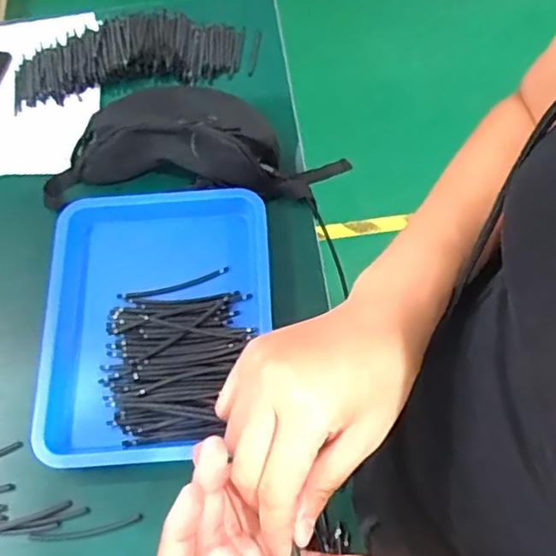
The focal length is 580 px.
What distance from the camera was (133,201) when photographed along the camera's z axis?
2.451 ft

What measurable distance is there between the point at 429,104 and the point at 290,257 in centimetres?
152.3

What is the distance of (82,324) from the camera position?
70.6 centimetres

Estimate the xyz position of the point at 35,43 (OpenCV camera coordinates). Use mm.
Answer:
(-381, -369, 907)

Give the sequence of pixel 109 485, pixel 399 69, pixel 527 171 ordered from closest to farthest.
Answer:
pixel 527 171 < pixel 109 485 < pixel 399 69

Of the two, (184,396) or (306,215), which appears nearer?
(184,396)

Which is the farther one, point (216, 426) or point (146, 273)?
point (146, 273)

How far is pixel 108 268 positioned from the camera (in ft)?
2.403

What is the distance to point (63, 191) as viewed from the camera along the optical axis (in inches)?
30.65

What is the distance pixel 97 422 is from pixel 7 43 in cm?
63.9

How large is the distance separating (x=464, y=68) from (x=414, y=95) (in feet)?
0.688

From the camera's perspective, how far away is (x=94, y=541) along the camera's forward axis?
600mm

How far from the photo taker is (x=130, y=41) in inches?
34.11

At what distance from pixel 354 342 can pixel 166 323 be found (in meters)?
0.429

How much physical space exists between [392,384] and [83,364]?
49.0 cm

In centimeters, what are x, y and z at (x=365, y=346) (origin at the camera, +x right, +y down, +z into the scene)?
(4.4, 3.4, 29.0)

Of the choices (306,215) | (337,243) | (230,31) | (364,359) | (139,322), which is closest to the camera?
(364,359)

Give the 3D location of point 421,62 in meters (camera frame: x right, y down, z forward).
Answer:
(0.502, -0.754, 2.023)

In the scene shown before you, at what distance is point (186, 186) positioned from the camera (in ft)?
2.569

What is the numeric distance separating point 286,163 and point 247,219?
0.187 m

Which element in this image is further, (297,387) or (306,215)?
(306,215)

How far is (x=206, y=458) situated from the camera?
0.914ft

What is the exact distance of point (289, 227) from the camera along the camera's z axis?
0.776 metres
